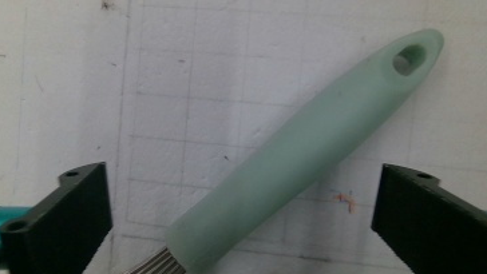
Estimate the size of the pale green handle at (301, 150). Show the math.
Real span ≈ 12.7 cm
Edges: (175, 256), (440, 35)
Apparent span = sqrt((440 - 175)^2 + (256 - 35)^2) = 345 px
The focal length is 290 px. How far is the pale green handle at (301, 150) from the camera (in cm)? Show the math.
Distance from the camera = focal length * real span / apparent span = 290 * 12.7 / 345 = 10.7 cm
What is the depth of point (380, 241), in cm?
12.4
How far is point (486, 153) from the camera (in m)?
0.12
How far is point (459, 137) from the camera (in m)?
0.12
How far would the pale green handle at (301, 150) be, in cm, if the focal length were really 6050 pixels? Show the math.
Distance from the camera = focal length * real span / apparent span = 6050 * 12.7 / 345 = 222.7 cm
